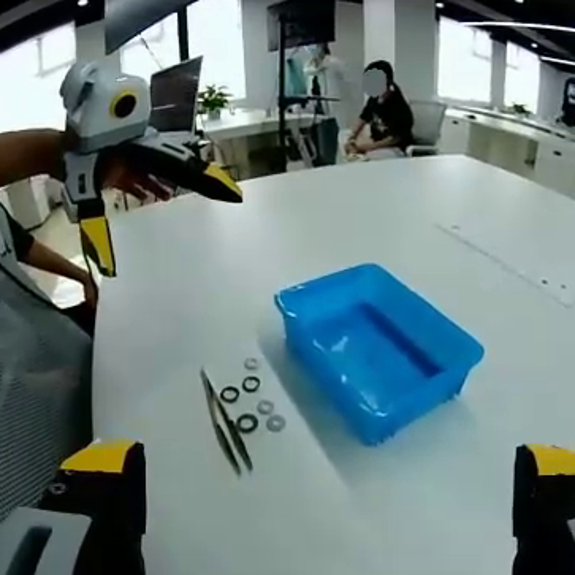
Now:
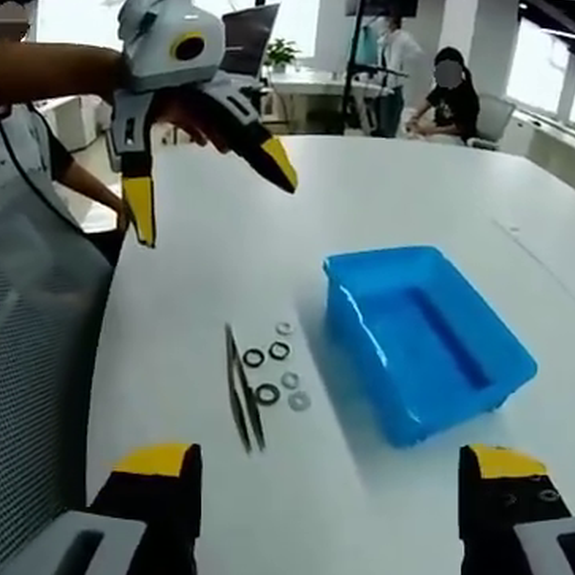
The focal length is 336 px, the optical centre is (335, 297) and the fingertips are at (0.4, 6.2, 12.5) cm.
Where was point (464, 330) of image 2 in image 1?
[413, 330]
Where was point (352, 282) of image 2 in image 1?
[303, 310]
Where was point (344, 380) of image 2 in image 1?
[312, 397]
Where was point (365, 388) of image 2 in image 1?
[331, 400]
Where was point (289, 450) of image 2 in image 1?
[273, 467]
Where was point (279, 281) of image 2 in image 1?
[241, 322]
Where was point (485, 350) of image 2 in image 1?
[434, 345]
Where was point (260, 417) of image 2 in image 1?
[244, 444]
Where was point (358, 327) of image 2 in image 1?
[314, 348]
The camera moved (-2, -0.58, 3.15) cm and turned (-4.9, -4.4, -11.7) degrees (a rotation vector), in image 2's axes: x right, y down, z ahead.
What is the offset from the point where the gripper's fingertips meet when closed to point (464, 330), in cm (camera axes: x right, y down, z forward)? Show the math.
Match in image 1: (413, 330)
Lens distortion: too large to triangulate
Depth by eye: about 29.0 cm
Right of the camera: about 11.9 cm
Down from the camera: about 3.0 cm
Offset = (right, down, depth) - fingertips = (11.9, 3.0, 29.0) - (0.4, 6.2, 12.5) = (11.5, -3.2, 16.5) cm
If I closed now, would that point be between the fingertips? no
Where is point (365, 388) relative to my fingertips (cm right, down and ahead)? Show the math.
Match in image 1: (331, 400)
Lens distortion: small
With the camera's turn undone = (331, 400) rotated by (4.9, 4.4, 11.7) degrees = (339, 369)
Parallax in x = 339 - 365 = -26 px
Pixels from centre = 339 - 335 = 4 px
Depth = (focal length * move right - pixels from centre * move ahead) / parallax = (336 * (-2) - 4 * 3.15) / (-26) = (-672 - 12.6) / (-26) = -684.6 / (-26) = 26.3 cm
Right of the camera: about 2.4 cm
Down from the camera: about 7.3 cm
Offset = (right, down, depth) - fingertips = (2.4, 7.3, 26.3) - (0.4, 6.2, 12.5) = (2.0, 1.1, 13.8) cm
If I closed now, would that point be between the fingertips? no
